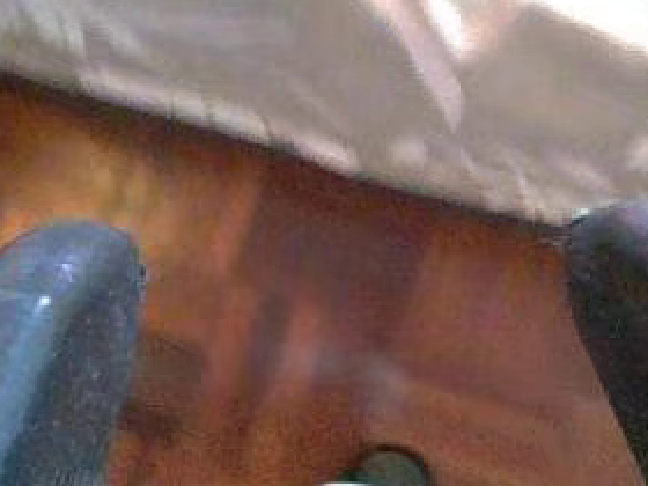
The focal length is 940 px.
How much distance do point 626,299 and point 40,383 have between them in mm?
56

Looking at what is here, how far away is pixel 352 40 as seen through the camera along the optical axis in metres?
0.38

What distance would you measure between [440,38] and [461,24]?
1.4cm

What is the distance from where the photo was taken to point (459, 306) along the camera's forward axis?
0.70 m

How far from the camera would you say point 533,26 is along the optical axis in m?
0.34

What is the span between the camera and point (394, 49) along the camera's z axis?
377mm

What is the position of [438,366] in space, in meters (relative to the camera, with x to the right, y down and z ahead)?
(0.086, 0.093, 0.702)

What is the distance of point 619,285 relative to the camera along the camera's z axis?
0.09 meters

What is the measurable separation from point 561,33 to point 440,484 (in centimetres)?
44.1

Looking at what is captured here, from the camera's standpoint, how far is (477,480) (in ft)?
2.28

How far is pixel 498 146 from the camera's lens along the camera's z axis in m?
0.42

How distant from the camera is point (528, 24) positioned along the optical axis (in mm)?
339

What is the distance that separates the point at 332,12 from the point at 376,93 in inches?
2.25

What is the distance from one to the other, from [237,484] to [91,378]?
64.3cm

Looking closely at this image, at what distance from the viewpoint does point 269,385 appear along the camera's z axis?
704mm

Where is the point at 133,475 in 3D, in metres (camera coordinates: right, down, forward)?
(-0.143, 0.173, 0.705)

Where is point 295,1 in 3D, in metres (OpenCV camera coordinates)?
(-0.012, -0.096, 0.365)

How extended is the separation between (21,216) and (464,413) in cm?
37.2
